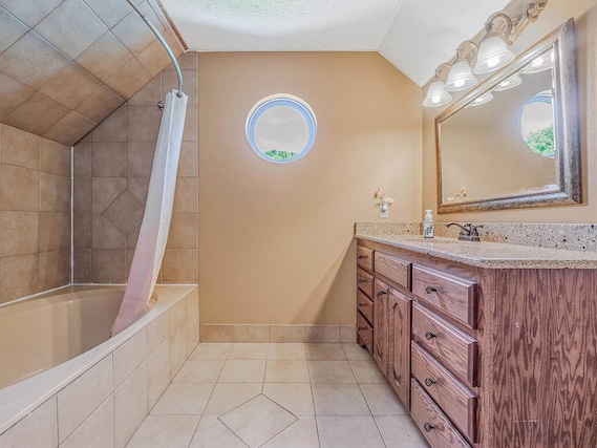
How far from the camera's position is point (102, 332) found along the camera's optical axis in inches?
70.2

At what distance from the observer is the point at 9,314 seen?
4.62 ft

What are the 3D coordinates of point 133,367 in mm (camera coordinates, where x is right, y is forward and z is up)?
(-735, 1226, -640)

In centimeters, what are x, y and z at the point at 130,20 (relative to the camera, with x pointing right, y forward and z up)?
(-96, 157, 116)

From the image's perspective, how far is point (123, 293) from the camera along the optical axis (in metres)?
1.92

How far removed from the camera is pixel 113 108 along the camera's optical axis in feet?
6.60

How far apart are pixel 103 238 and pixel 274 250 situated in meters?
1.29

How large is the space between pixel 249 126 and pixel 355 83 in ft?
2.87

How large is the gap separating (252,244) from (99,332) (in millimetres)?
1151

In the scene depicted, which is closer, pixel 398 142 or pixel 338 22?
pixel 338 22

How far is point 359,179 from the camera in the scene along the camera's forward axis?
7.22 ft

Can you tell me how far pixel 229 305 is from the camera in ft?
7.11

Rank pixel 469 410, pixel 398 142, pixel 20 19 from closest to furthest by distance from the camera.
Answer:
pixel 469 410 < pixel 20 19 < pixel 398 142

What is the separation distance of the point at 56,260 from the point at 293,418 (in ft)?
6.17

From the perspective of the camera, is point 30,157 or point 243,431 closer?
point 243,431

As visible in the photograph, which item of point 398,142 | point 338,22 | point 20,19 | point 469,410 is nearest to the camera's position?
point 469,410

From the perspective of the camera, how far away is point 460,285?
934 millimetres

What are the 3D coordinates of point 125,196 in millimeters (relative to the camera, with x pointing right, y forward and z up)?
(-1306, 2069, 205)

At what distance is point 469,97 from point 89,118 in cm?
247

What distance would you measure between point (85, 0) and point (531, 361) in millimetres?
2292

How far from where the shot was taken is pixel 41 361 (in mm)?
1495

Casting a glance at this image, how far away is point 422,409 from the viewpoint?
119 centimetres
